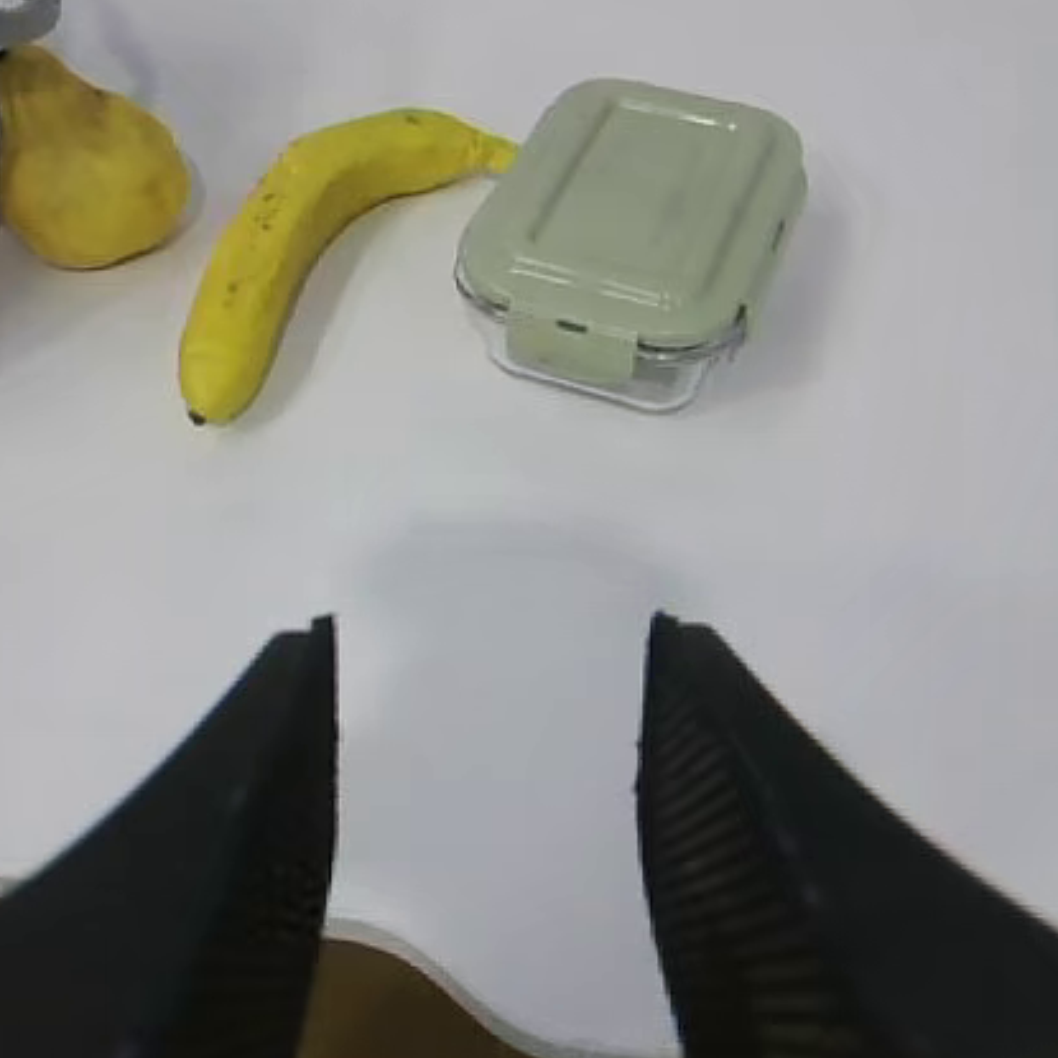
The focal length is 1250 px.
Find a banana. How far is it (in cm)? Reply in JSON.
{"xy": [335, 174], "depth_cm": 50.0}
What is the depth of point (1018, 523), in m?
0.42
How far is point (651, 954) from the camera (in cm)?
33.4
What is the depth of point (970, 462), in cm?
44.3
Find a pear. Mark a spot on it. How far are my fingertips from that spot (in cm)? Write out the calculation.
Where the fingertips would meet: pixel (485, 711), depth ≈ 12.1 cm
Pear: pixel (93, 182), depth ≈ 47.5 cm
Forward = object depth - fingertip depth = 47.5 - 12.1 = 35.4 cm
Right of the fingertips ≈ -15.2 cm
Down from the fingertips ≈ -12.6 cm
Straight-line distance = sqrt(forward^2 + right^2 + down^2) = sqrt(35.4^2 + (-15.2)^2 + (-12.6)^2) = 40.5 cm
